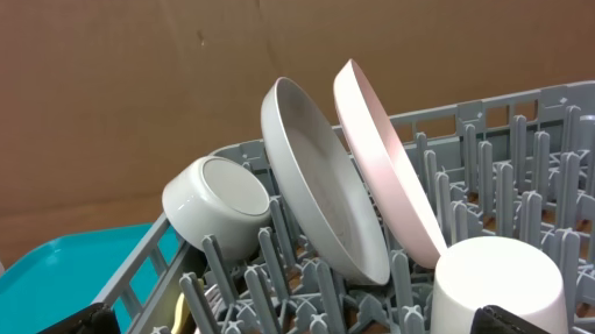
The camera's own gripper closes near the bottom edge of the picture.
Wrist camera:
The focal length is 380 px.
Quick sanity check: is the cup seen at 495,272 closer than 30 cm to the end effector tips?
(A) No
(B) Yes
(B) Yes
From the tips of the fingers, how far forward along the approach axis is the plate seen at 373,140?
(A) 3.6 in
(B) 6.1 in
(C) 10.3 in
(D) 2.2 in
(B) 6.1 in
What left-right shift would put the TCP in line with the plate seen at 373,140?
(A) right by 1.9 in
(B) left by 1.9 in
(A) right by 1.9 in
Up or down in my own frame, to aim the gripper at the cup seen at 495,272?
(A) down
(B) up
(A) down
